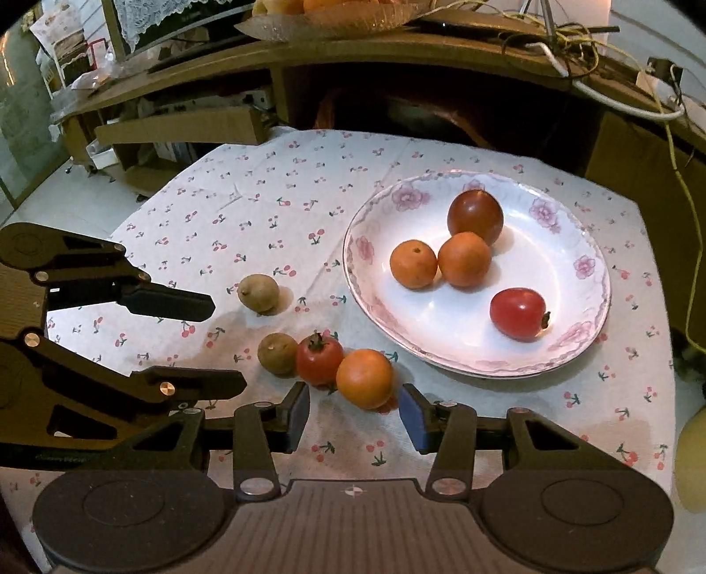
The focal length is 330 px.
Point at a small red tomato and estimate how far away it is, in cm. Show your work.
Location: (319, 359)
Edges: (320, 333), (320, 386)
Apparent size = 386 − 333 = 53 px
Physical size ≈ 3.0 cm
Distance from the camera = focal length × physical size ÷ apparent size = 330 × 3.0 ÷ 53 = 18.7 cm
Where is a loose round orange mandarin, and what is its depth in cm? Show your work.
Location: (364, 378)
Edges: (365, 349), (365, 410)
Apparent size = 410 − 349 = 61 px
Physical size ≈ 3.2 cm
Distance from the camera = focal length × physical size ÷ apparent size = 330 × 3.2 ÷ 61 = 17.3 cm
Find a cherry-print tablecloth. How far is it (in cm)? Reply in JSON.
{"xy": [247, 212], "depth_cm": 29.6}
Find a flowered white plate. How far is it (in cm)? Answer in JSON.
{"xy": [587, 247], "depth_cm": 18.5}
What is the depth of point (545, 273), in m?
0.20
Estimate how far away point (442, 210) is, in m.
0.25
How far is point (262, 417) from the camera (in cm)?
9.3
